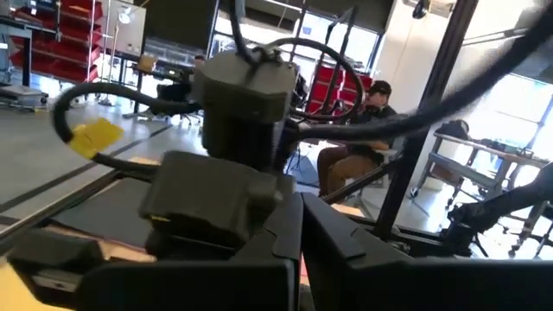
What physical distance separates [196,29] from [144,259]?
503.7 centimetres

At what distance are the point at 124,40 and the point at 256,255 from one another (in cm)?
589.6

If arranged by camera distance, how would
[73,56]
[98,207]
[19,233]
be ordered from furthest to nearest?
[73,56]
[98,207]
[19,233]

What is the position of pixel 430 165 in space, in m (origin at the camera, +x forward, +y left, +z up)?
(3.511, -1.920, -0.088)

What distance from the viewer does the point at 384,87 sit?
2624 mm

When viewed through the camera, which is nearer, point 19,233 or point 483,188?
point 19,233

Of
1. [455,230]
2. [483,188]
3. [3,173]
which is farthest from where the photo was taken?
[483,188]

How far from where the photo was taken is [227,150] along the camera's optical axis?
18.9cm

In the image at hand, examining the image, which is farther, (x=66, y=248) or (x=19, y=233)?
(x=19, y=233)

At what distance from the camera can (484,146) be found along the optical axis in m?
3.302

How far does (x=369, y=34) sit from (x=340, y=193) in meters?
4.636

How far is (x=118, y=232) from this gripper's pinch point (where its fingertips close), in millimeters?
540

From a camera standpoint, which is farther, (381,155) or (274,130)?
(381,155)

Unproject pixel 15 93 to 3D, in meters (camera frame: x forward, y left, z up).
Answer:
(4.014, 3.806, 0.938)

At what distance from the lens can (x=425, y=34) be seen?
4410 mm

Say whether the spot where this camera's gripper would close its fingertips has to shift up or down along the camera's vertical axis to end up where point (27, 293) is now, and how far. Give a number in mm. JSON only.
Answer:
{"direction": "down", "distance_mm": 159}

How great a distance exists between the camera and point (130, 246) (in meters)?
0.502

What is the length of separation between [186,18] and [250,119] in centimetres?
537.0

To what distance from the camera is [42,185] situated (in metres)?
2.313

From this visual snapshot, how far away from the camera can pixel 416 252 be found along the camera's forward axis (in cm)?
80.4

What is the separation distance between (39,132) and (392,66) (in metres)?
5.086

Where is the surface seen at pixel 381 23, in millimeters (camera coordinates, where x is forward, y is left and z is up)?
(4610, -1708, 2237)

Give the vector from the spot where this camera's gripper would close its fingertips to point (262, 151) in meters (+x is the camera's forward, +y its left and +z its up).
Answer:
(0.082, 0.021, 0.024)

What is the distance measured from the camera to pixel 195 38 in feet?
15.730

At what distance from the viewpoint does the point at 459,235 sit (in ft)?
2.687

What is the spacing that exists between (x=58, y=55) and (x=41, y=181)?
11.363ft

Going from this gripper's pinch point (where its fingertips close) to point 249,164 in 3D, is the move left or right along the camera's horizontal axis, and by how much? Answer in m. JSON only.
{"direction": "left", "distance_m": 0.030}
